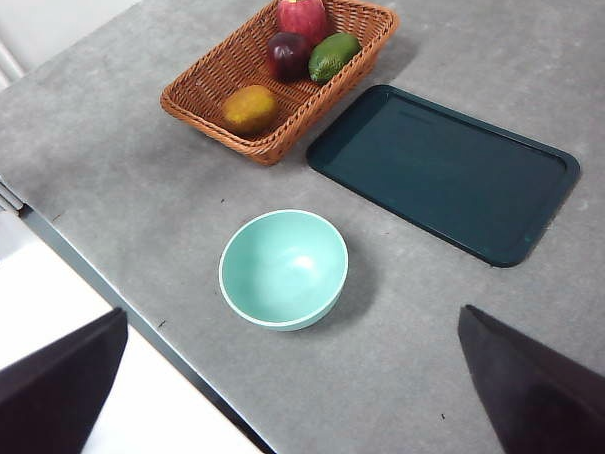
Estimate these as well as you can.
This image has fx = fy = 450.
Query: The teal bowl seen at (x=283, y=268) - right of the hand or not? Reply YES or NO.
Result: NO.
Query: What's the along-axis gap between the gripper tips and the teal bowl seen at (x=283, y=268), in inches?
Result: That'd be 12.1 in.
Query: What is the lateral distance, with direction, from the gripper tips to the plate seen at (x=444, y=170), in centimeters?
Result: Maybe 16.8 cm right.
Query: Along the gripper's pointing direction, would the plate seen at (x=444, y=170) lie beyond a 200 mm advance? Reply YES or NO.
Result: YES.
